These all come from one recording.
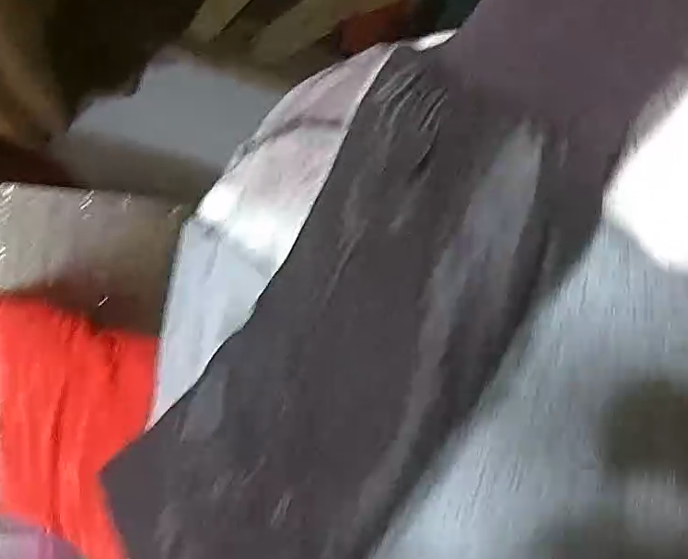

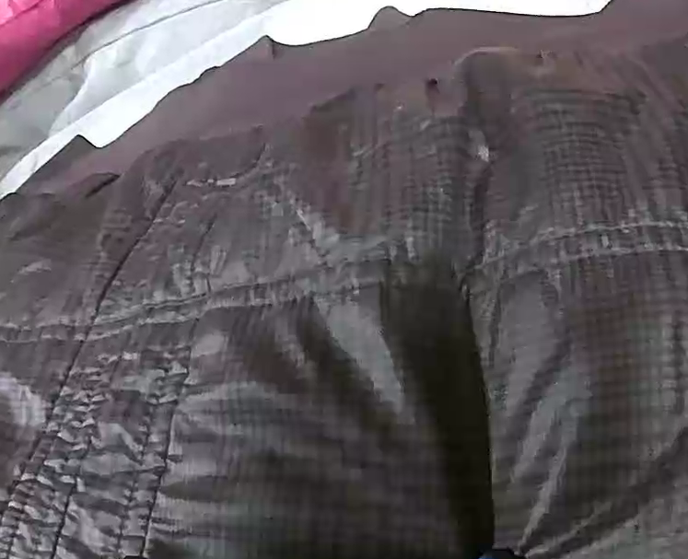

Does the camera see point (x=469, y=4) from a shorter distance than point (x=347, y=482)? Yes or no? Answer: No.
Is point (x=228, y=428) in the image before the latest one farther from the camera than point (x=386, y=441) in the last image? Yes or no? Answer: Yes.
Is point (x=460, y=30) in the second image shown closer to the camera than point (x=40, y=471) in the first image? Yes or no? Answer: Yes.
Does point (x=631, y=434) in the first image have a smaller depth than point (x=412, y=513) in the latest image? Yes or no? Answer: No.
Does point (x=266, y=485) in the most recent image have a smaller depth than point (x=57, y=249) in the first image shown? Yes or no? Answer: Yes.
